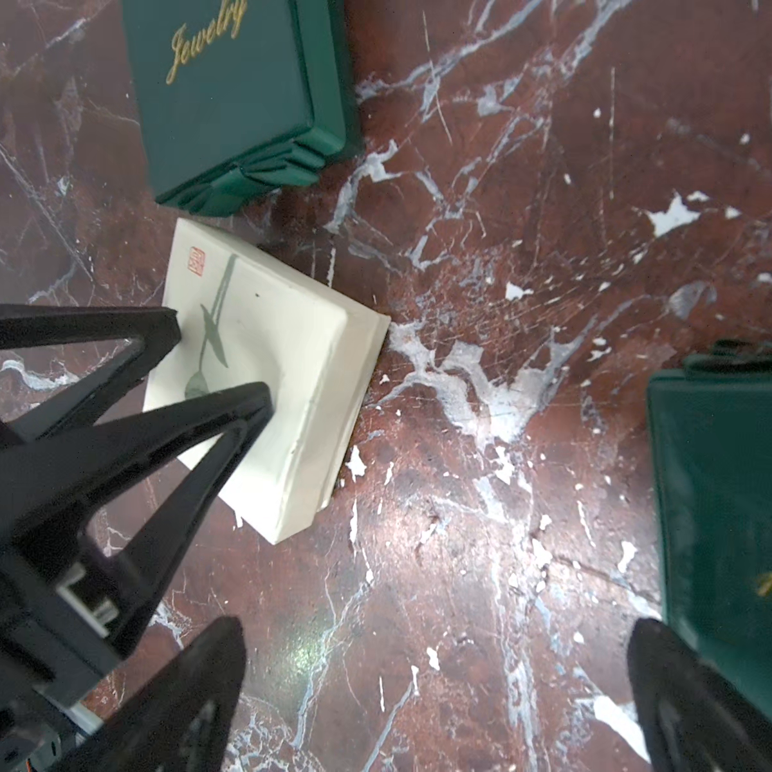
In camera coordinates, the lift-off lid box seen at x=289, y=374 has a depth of 15.3 centimetres.
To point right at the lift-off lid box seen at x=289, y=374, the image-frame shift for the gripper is up.
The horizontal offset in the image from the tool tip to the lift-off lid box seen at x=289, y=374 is 5.1 centimetres to the left.
